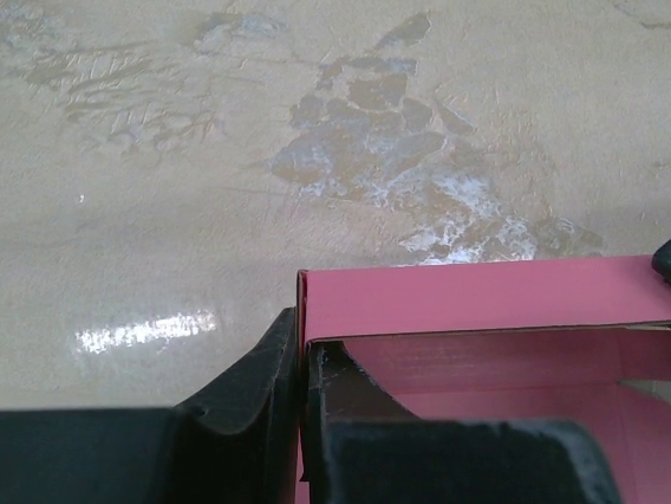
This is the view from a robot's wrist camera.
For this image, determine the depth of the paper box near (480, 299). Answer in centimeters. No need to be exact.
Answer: 11 cm
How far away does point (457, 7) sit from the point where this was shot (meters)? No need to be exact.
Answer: 0.24 m
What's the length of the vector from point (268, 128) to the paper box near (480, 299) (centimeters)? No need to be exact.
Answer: 14 cm
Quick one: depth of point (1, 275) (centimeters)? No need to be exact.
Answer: 20 cm
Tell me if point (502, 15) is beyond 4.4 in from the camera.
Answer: Yes
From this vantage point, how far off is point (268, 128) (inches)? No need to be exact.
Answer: 9 in
